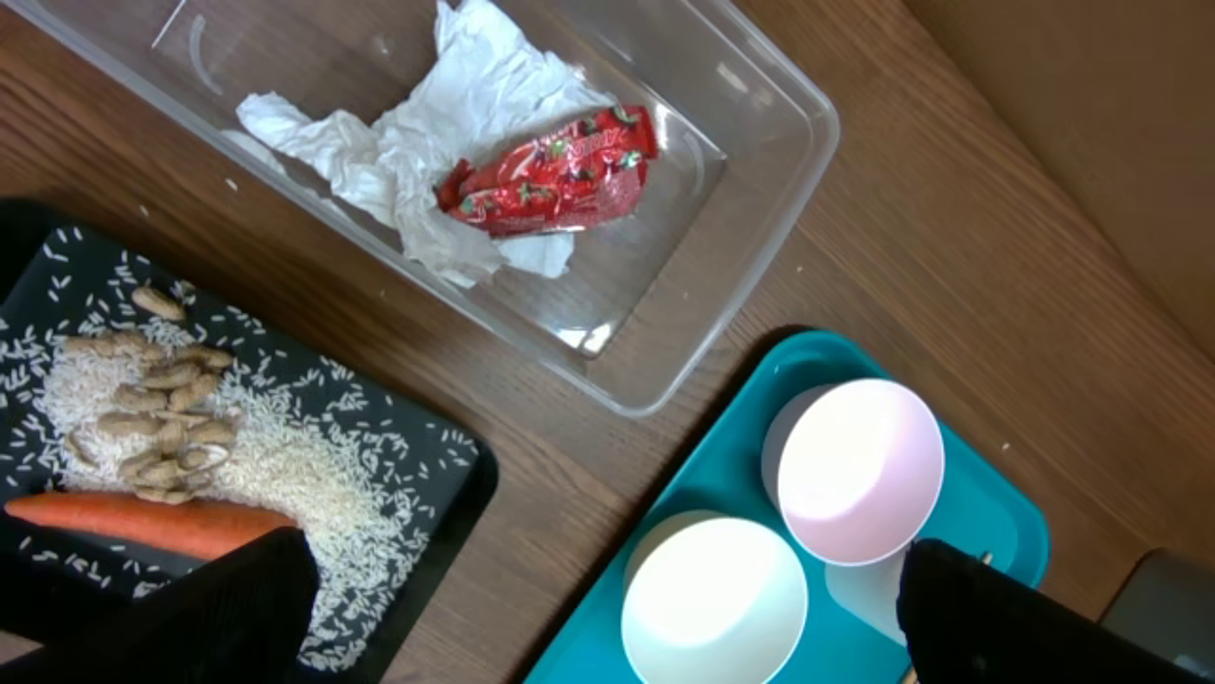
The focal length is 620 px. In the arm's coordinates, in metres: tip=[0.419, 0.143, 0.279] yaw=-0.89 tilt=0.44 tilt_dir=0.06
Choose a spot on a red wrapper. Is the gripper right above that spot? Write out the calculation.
Red wrapper: at (562, 183)
Where the gripper would land: (482, 354)
Error right in the image ≈ 0.036 m
Error up in the image ≈ 0.092 m
Image right, in the arm's axes = (cos(yaw), sin(yaw)) = (cos(-0.89), sin(-0.89)) = (0.629, -0.777)
Image up, in the arm's axes = (-sin(yaw), cos(yaw)) = (0.777, 0.629)
Move = error right * image right + error up * image up = 0.036 * (0.629, -0.777) + 0.092 * (0.777, 0.629) = (0.094, 0.030) m
Goal = tip + move = (0.419, 0.143) + (0.094, 0.030) = (0.513, 0.173) m
Length of the move = sqrt(0.094^2 + 0.030^2) = 0.099 m
Lined up (within 0.02 m)? 0.099 >= 0.02, so no
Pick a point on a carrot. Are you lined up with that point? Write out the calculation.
Carrot: at (196, 529)
Where the gripper would land: (482, 354)
Error right in the image ≈ -0.151 m
Error up in the image ≈ -0.088 m
Image right, in the arm's axes = (cos(yaw), sin(yaw)) = (cos(-0.89), sin(-0.89)) = (0.629, -0.777)
Image up, in the arm's axes = (-sin(yaw), cos(yaw)) = (0.777, 0.629)
Move = error right * image right + error up * image up = -0.151 * (0.629, -0.777) + (-0.088) * (0.777, 0.629) = (-0.163, 0.062) m
Goal = tip + move = (0.419, 0.143) + (-0.163, 0.062) = (0.256, 0.205) m
Length of the move = sqrt((-0.163)^2 + 0.062^2) = 0.174 m
Lined up (within 0.02 m)? 0.174 >= 0.02, so no
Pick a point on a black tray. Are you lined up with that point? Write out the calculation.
Black tray: at (44, 616)
Where the gripper would land: (482, 354)
Error right in the image ≈ -0.228 m
Error up in the image ≈ -0.133 m
Image right, in the arm's axes = (cos(yaw), sin(yaw)) = (cos(-0.89), sin(-0.89)) = (0.629, -0.777)
Image up, in the arm's axes = (-sin(yaw), cos(yaw)) = (0.777, 0.629)
Move = error right * image right + error up * image up = -0.228 * (0.629, -0.777) + (-0.133) * (0.777, 0.629) = (-0.247, 0.093) m
Goal = tip + move = (0.419, 0.143) + (-0.247, 0.093) = (0.172, 0.236) m
Length of the move = sqrt((-0.247)^2 + 0.093^2) = 0.264 m
Lined up (within 0.02 m)? 0.264 >= 0.02, so no
